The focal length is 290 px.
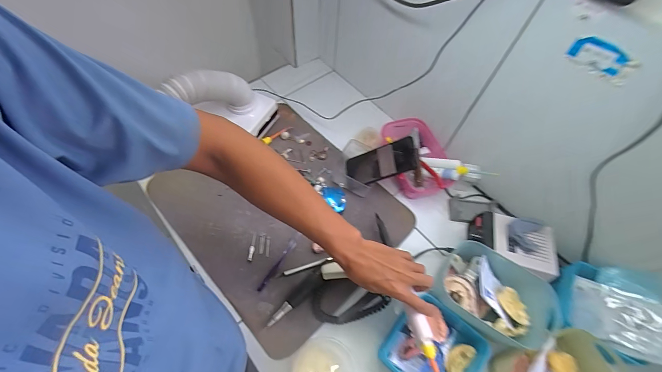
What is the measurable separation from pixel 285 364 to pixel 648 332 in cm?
58.8

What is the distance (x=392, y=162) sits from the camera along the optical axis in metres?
0.60

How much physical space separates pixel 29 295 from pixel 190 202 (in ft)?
1.57

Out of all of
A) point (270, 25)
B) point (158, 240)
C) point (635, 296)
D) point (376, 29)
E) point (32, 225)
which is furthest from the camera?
point (270, 25)

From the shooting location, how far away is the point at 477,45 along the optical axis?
0.47m

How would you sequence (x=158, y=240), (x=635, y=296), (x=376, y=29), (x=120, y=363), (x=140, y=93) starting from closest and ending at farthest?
(x=120, y=363), (x=140, y=93), (x=158, y=240), (x=635, y=296), (x=376, y=29)

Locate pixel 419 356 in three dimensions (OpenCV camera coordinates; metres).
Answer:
(0.149, 0.285, 0.486)

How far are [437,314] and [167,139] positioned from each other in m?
0.49

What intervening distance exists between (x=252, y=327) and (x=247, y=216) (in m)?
0.21

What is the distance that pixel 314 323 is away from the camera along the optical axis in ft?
1.71

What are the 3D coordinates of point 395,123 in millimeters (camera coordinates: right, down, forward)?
(154, -148, 690)

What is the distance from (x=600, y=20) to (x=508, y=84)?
0.16 meters

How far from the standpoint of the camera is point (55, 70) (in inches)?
8.03

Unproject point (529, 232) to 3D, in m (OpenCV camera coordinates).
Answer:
(0.365, 0.085, 0.534)

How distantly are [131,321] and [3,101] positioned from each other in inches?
7.58

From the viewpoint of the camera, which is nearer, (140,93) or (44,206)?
(44,206)

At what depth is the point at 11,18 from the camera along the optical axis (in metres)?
0.19

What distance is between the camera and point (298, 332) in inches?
20.13

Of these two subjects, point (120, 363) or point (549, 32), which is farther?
point (549, 32)

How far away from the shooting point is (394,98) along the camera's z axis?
0.63 meters

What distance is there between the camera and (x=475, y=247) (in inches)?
19.75

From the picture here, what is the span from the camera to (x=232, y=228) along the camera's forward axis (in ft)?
1.99

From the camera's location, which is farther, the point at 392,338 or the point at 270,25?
the point at 270,25
